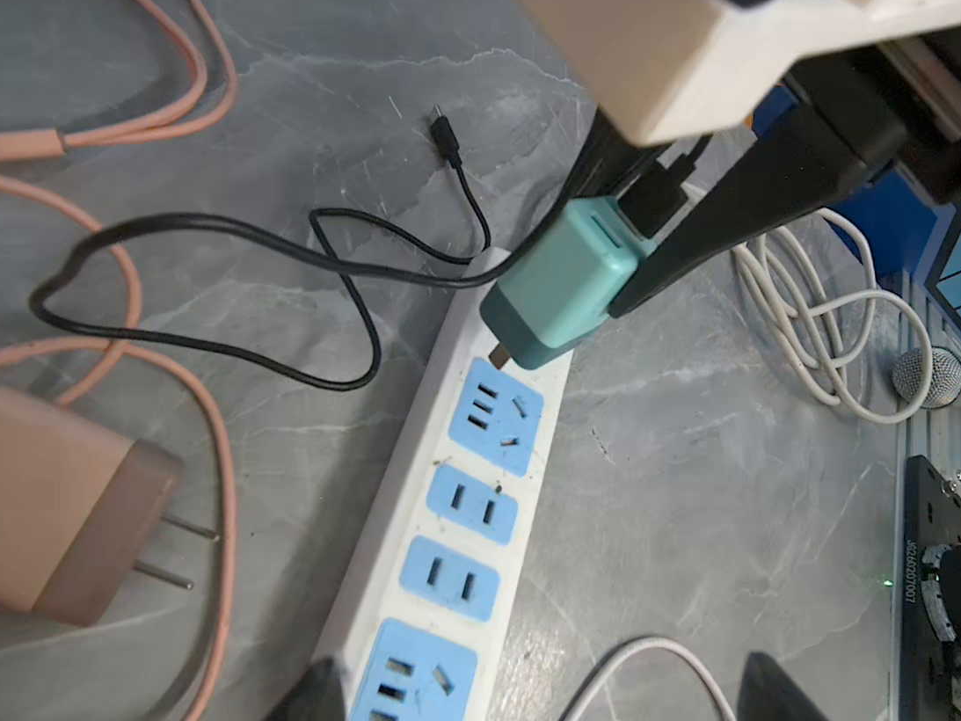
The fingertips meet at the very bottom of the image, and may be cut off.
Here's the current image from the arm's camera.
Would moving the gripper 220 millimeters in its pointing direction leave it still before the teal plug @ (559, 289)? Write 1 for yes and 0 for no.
0
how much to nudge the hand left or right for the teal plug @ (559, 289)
3 millimeters to the right
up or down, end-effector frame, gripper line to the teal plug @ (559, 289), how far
27 millimeters up
